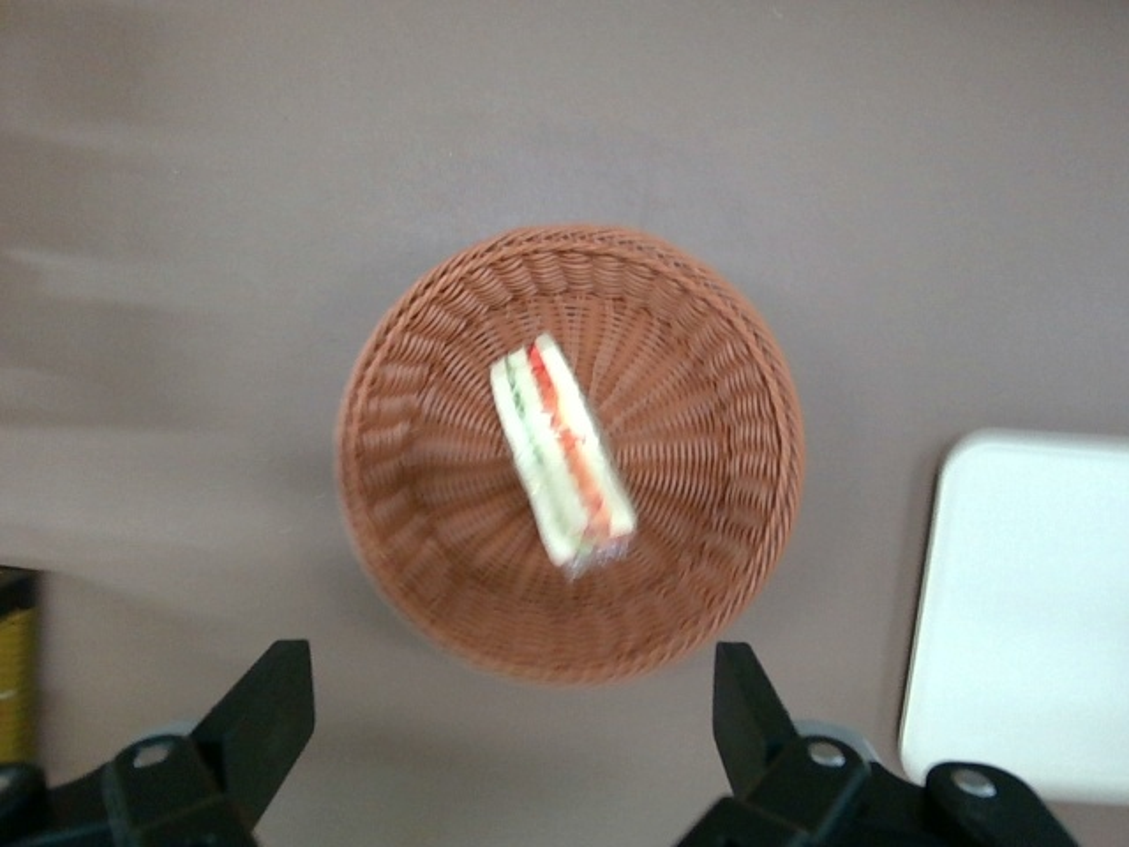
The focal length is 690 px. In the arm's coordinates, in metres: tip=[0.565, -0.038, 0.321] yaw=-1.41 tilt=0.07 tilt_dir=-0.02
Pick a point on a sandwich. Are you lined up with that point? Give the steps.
Sandwich: at (561, 450)
Going straight down, the gripper lands at: (540, 489)
Offset right in the image ≈ 0.012 m
Offset up in the image ≈ 0.019 m
Image right, in the arm's axes = (cos(yaw), sin(yaw)) = (cos(-1.41), sin(-1.41)) = (0.160, -0.987)
Image up, in the arm's axes = (-sin(yaw), cos(yaw)) = (0.987, 0.160)
Move = offset right * image right + offset up * image up = 0.012 * (0.160, -0.987) + 0.019 * (0.987, 0.160) = (0.021, -0.009) m
Target = tip + move = (0.565, -0.038) + (0.021, -0.009) = (0.586, -0.047) m
Length of the move = sqrt(0.021^2 + (-0.009)^2) = 0.023 m
Lined up (within 0.02 m)? 0.023 >= 0.02, so no
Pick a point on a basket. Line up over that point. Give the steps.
Basket: at (706, 353)
Going straight down, the gripper lands at: (540, 489)
Offset right in the image ≈ 0.110 m
Offset up in the image ≈ 0.074 m
Image right, in the arm's axes = (cos(yaw), sin(yaw)) = (cos(-1.41), sin(-1.41)) = (0.160, -0.987)
Image up, in the arm's axes = (-sin(yaw), cos(yaw)) = (0.987, 0.160)
Move = offset right * image right + offset up * image up = 0.110 * (0.160, -0.987) + 0.074 * (0.987, 0.160) = (0.091, -0.097) m
Target = tip + move = (0.565, -0.038) + (0.091, -0.097) = (0.656, -0.135) m
Length of the move = sqrt(0.091^2 + (-0.097)^2) = 0.133 m
Lined up before the move (within 0.02 m)? 0.133 >= 0.02, so no
